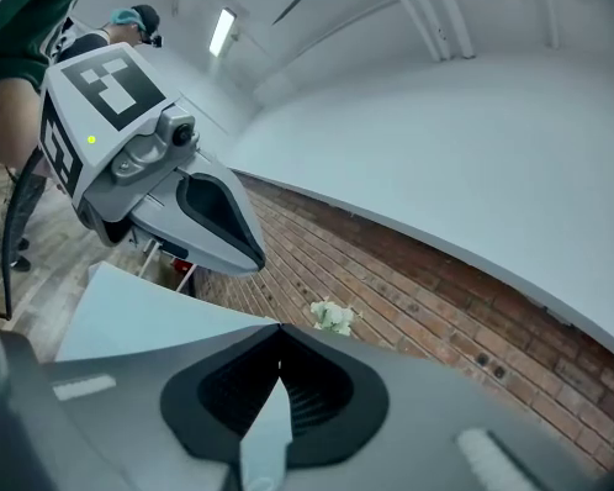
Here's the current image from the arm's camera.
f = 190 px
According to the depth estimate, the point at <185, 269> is 1941 millimetres from the camera.
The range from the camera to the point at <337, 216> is 1027 millimetres.
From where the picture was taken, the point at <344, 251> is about 904 millimetres away.
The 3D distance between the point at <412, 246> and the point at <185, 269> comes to 2235 millimetres.
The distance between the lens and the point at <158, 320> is 396 millimetres.
